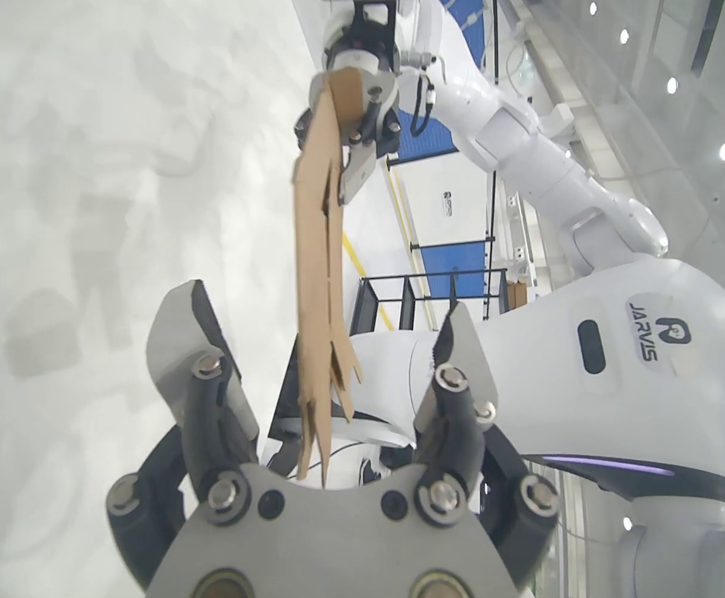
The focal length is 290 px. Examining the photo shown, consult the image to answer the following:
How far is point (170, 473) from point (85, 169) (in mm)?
238

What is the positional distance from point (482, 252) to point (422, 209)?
1.00 meters

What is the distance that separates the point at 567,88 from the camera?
4.67 m

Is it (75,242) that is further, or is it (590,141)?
(590,141)

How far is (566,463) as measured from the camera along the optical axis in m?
0.38

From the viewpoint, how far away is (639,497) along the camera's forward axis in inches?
12.68

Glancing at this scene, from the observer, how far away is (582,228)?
1.591 ft

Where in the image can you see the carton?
[315, 268]

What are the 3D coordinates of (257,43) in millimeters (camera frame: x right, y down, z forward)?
(-145, -360, 380)

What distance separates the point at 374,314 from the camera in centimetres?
250.6

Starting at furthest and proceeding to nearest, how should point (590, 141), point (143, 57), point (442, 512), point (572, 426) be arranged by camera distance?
1. point (590, 141)
2. point (572, 426)
3. point (143, 57)
4. point (442, 512)

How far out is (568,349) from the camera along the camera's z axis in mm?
379

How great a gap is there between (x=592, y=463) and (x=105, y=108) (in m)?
0.60

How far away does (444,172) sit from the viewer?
11.017ft

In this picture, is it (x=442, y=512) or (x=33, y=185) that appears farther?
(x=33, y=185)

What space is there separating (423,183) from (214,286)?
3.59 metres

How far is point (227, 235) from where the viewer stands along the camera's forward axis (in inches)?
12.86

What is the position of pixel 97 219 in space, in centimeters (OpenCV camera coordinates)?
(-19.9, -6.1, 19.3)
